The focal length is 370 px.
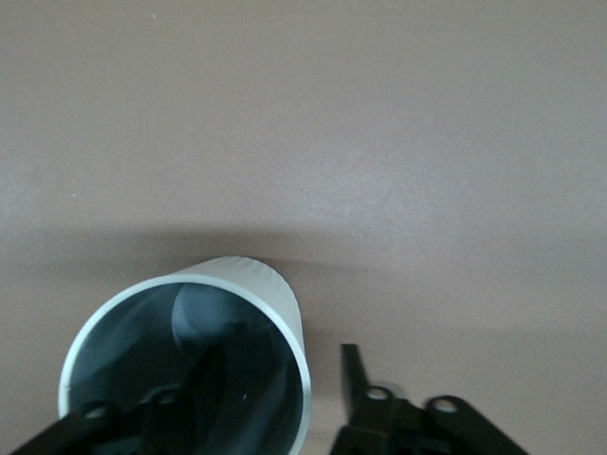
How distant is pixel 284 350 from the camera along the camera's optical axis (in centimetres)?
20.8

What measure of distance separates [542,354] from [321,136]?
0.177 meters

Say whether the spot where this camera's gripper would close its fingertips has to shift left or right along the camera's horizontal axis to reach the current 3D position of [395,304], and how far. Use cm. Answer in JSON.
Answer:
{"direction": "right", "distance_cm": 6.1}

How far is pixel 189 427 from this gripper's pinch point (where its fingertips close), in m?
0.056

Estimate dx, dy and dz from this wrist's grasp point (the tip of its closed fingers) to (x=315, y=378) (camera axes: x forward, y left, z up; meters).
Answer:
(0.045, -0.016, -0.026)

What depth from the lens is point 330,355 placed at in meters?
0.208

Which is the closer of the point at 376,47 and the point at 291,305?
the point at 291,305

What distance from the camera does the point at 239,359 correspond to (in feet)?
0.659

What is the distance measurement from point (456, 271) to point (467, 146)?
0.071 metres

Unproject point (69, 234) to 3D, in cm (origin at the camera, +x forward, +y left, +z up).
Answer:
(20.4, 13.2, -0.3)

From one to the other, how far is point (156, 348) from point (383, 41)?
0.664 ft

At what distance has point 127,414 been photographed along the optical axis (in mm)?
114

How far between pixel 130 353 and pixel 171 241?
0.068 m

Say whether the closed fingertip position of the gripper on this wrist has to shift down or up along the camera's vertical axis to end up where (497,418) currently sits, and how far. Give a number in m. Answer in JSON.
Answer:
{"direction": "down", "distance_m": 0.050}

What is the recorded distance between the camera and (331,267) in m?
0.206

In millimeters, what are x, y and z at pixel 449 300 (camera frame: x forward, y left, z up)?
(208, -81, -41)

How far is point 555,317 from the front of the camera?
20.9 centimetres

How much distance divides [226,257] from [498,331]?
16.0cm

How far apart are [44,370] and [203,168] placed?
145 millimetres

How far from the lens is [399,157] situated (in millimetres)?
206

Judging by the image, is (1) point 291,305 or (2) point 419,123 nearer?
(1) point 291,305

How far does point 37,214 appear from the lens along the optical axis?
0.203 meters

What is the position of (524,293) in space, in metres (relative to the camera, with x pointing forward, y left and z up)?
(0.208, -0.125, -0.037)

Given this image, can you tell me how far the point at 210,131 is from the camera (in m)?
0.204
